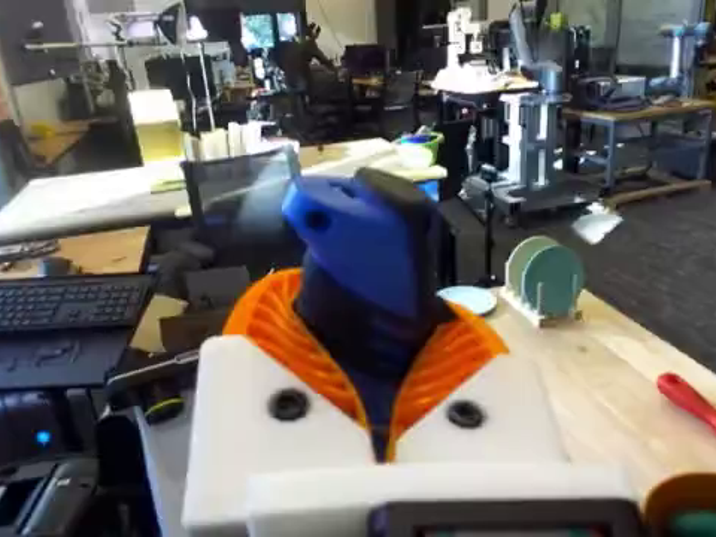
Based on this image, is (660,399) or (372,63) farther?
(372,63)

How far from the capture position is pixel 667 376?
68.6 centimetres

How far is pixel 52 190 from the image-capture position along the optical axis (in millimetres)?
2557

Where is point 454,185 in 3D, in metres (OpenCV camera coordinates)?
(0.818, -0.705, 4.611)

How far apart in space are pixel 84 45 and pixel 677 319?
479.5cm

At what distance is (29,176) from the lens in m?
3.057

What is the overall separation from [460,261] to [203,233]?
179.9cm

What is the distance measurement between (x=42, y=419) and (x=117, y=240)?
1.874ft

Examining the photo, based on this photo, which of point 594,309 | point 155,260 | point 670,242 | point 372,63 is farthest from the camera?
point 372,63

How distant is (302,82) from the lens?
4.924 m

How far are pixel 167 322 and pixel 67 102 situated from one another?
4.511 meters

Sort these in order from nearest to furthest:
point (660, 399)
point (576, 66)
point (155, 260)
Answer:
1. point (660, 399)
2. point (155, 260)
3. point (576, 66)

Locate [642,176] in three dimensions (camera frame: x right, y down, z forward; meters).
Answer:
(2.515, -0.814, 4.754)

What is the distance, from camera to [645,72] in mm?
4952

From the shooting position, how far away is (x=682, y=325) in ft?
8.436

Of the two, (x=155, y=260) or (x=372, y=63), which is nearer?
(x=155, y=260)

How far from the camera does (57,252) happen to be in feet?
5.698

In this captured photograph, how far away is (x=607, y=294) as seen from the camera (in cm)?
291.9

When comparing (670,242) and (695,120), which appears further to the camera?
(695,120)

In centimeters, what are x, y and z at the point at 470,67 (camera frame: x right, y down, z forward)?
(92.7, -165.5, 444.7)

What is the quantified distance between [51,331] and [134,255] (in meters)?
0.695

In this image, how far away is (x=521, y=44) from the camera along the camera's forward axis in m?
4.091

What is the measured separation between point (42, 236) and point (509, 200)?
3.096m
